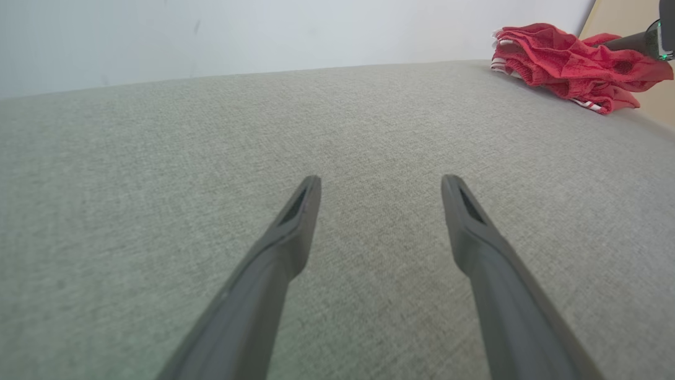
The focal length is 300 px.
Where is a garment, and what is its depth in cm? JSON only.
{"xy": [569, 66], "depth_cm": 31.8}
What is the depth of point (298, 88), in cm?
25.0
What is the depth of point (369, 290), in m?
0.100
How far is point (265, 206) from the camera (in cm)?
12.4
